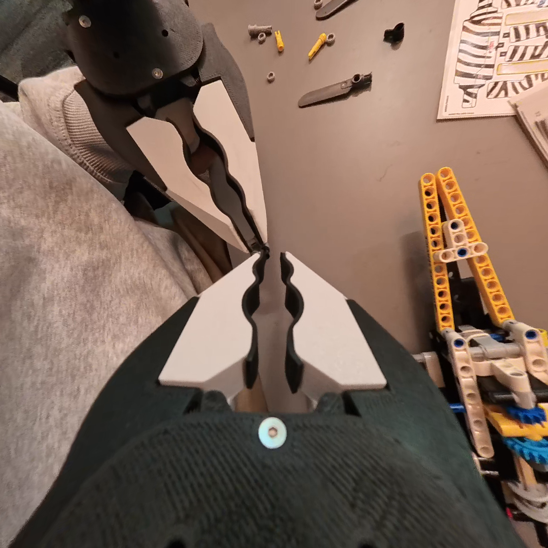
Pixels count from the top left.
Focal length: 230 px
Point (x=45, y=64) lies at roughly 157.7cm from the camera.
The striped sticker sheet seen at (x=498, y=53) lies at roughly 16.7cm from the camera.
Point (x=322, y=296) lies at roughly 9.5cm from the camera.
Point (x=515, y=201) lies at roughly 16.0cm from the camera.
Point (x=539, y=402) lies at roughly 10.8cm from the camera.
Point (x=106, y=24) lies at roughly 12.6cm from the camera.
